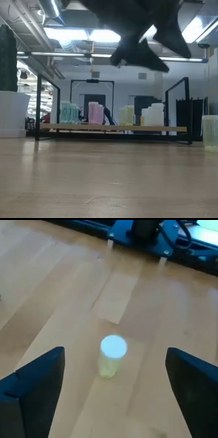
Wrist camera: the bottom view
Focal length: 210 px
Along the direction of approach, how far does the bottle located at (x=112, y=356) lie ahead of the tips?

8.5 cm

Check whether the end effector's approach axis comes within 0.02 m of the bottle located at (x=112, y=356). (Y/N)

N

